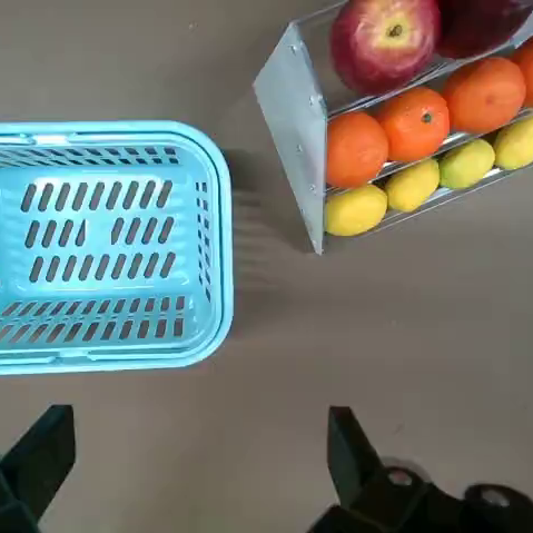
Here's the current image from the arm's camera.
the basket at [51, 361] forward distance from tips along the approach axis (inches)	10.0
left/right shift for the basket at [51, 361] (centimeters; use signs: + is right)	-16.7
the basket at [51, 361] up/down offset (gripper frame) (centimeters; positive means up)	-6.8
